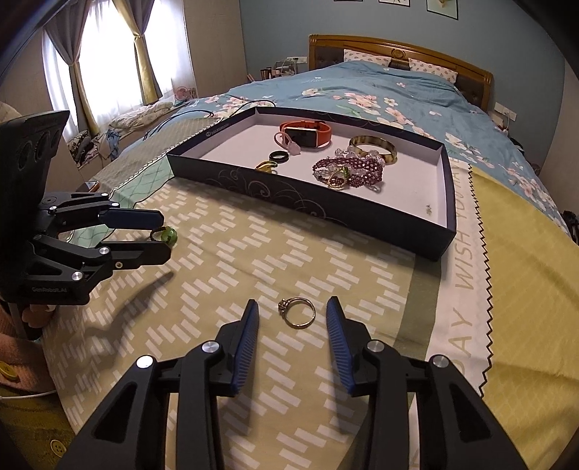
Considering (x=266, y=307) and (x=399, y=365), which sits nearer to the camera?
(x=399, y=365)

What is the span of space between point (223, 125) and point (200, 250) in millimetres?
219

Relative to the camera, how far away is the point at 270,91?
1001 mm

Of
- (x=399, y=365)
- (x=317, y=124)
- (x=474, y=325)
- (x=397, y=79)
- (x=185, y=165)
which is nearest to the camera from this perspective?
(x=399, y=365)

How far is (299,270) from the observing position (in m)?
0.146

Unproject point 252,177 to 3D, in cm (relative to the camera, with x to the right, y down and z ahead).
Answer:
(-3.1, -4.9, 18.3)

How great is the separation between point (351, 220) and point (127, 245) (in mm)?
160

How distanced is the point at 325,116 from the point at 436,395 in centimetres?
33.4

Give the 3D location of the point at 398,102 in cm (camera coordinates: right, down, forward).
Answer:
(44.5, -55.8, 72.7)

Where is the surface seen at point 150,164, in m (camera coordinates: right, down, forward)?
(-0.214, -0.113, 0.288)

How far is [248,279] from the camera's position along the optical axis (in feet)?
0.469

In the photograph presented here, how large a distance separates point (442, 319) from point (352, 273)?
0.228 ft

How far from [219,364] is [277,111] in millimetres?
355

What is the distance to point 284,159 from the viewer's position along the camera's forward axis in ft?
0.798

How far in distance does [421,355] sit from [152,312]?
0.174 metres

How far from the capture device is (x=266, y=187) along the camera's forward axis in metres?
0.184

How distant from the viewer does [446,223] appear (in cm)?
14.7

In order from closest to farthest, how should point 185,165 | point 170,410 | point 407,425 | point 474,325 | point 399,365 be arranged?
point 407,425 < point 399,365 < point 170,410 < point 474,325 < point 185,165

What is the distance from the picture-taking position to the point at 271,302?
0.131m

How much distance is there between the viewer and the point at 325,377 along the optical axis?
9.8 centimetres

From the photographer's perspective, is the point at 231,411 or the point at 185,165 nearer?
the point at 231,411

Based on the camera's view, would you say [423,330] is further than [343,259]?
No

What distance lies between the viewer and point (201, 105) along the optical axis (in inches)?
34.80
